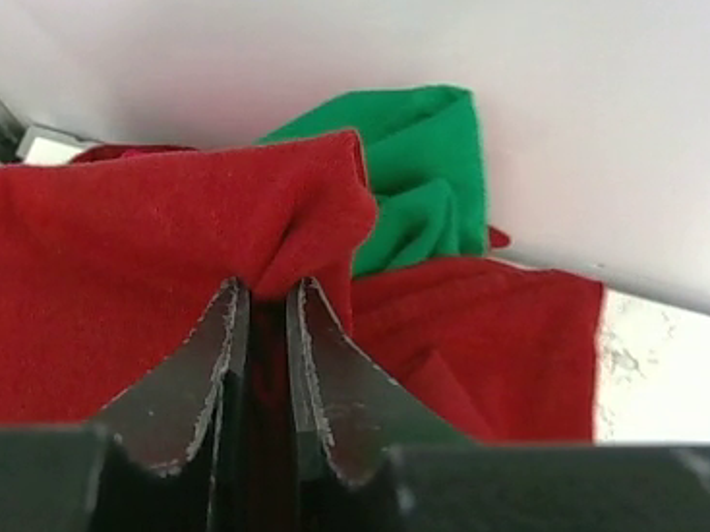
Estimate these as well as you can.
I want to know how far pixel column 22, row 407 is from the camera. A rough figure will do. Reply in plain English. Measured from the camera, pixel column 22, row 407 is 6in away.
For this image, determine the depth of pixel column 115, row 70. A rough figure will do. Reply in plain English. Pixel column 115, row 70 sits 13in from the camera.
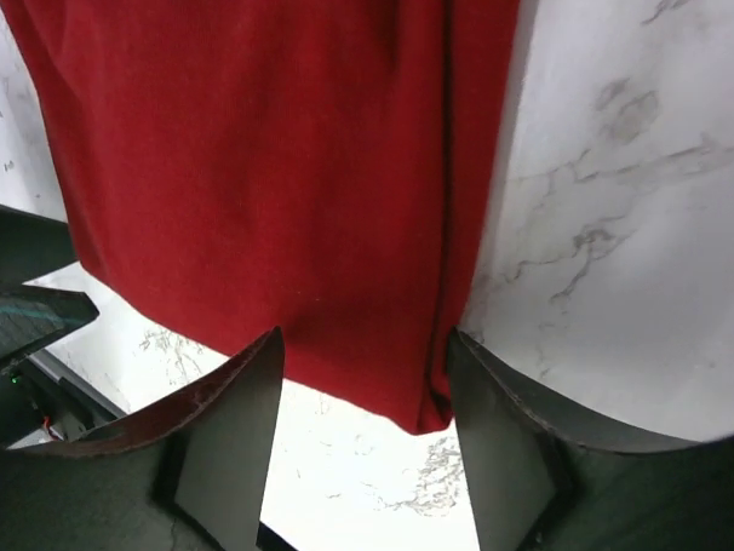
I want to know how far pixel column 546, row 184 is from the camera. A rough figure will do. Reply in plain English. Measured from the camera, pixel column 546, row 184 is 5in away.
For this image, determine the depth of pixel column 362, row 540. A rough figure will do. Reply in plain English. Pixel column 362, row 540 sits 9in from the camera.
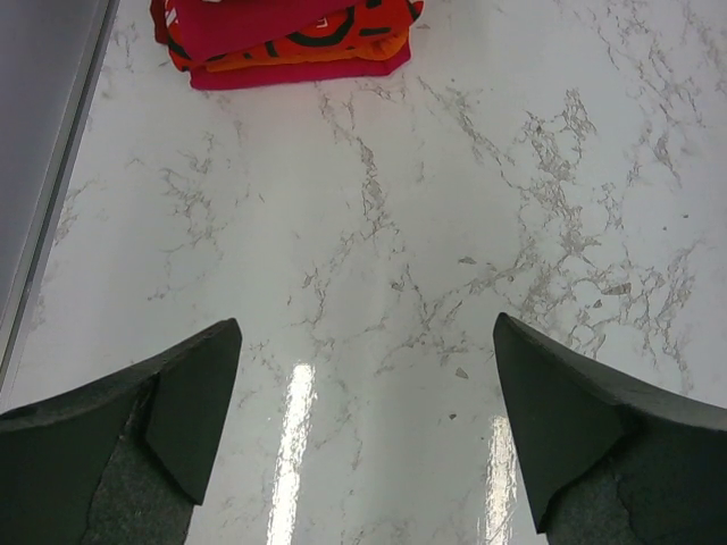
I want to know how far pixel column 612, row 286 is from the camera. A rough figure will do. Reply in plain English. Measured from the camera, pixel column 612, row 286 is 14in away.
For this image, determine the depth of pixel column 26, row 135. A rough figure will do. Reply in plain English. Pixel column 26, row 135 sits 15in from the camera.
